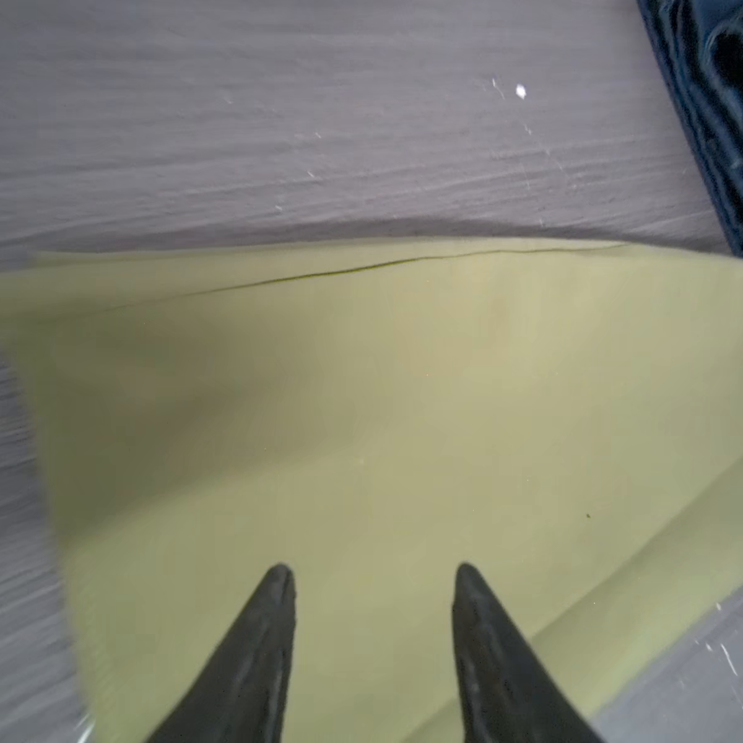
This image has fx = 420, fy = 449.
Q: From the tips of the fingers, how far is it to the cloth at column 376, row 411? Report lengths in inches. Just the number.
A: 3.9
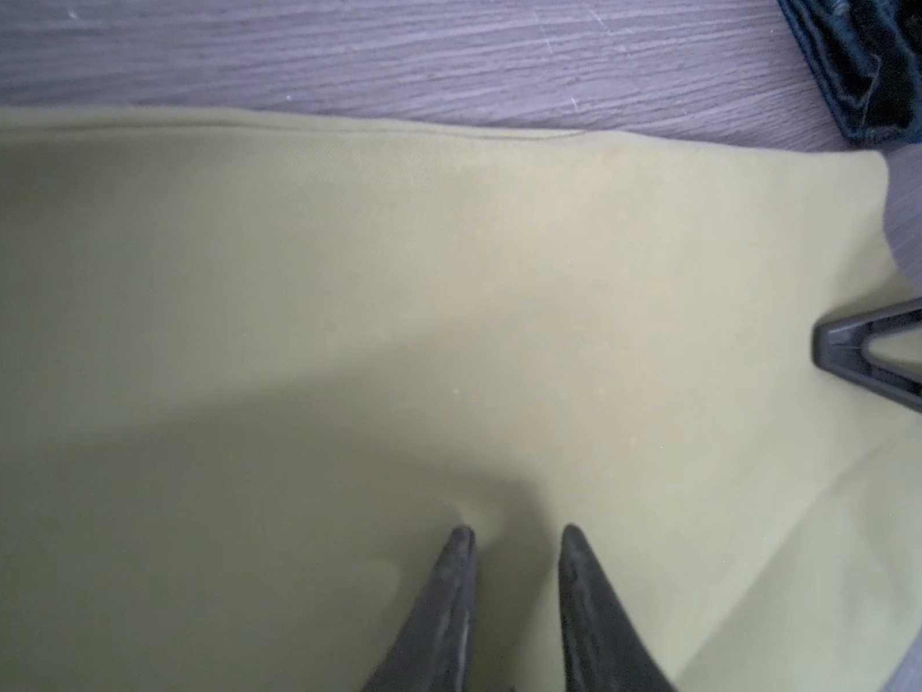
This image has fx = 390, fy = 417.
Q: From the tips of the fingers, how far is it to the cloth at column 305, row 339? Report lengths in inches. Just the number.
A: 2.7
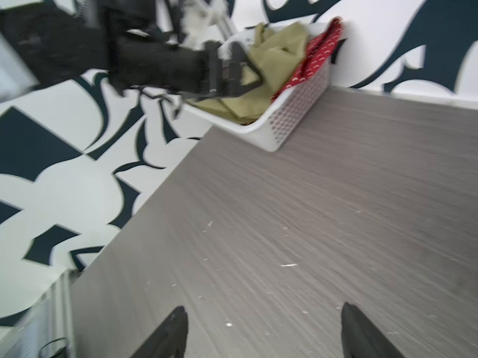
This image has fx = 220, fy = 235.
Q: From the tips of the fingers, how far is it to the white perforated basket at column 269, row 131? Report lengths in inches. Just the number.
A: 13.2
